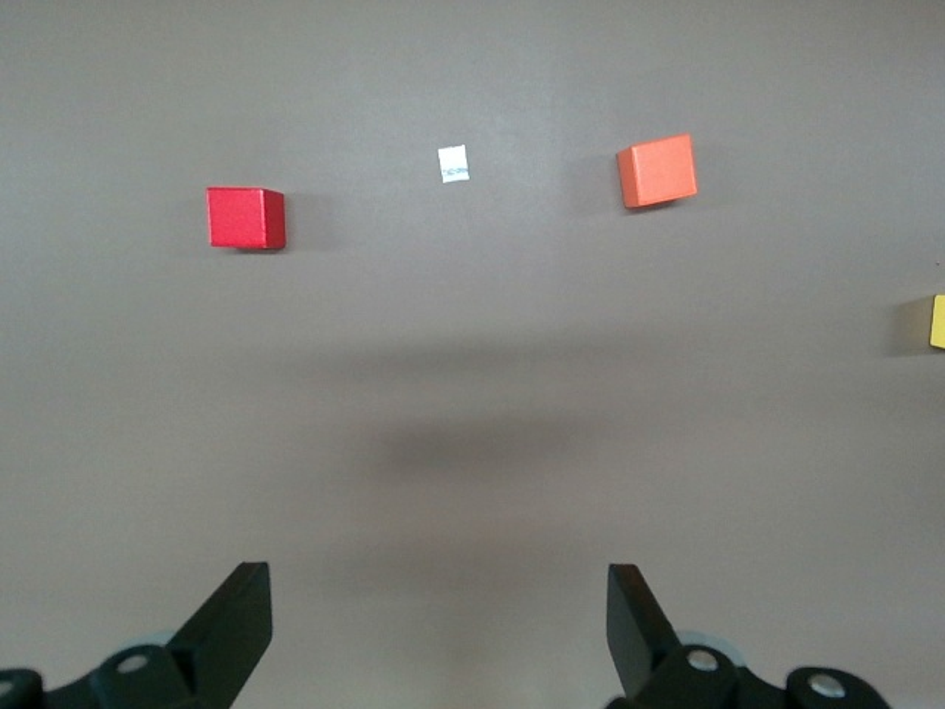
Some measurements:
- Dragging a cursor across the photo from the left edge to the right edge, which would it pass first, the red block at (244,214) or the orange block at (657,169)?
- The red block.
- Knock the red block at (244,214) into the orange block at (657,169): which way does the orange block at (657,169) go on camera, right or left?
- Right.
